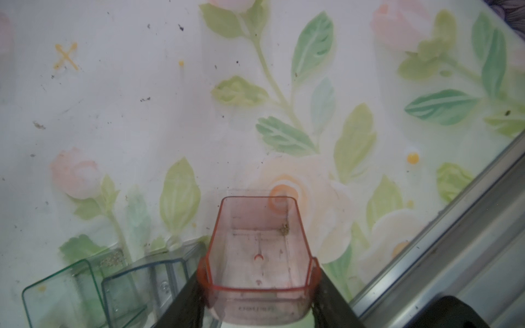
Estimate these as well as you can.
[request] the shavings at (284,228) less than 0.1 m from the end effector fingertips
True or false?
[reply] True
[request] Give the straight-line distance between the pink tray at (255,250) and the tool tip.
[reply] 45 mm, roughly.
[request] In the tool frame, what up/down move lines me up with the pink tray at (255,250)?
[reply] You'd move 25 mm down.
